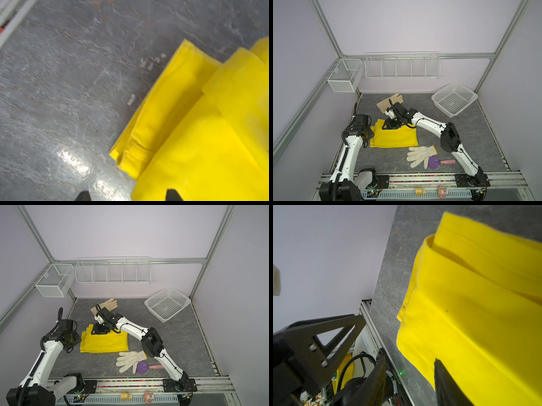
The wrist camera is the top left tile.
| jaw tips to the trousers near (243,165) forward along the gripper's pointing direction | 2.2 inches |
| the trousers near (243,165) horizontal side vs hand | Right |
